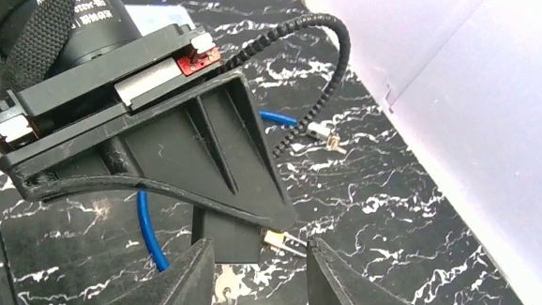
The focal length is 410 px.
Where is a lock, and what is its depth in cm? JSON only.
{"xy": [227, 236], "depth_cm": 19.6}
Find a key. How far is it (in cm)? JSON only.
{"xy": [227, 286], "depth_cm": 52.3}
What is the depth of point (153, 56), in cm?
15.9
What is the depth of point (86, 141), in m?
0.150
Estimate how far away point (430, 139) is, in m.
0.797
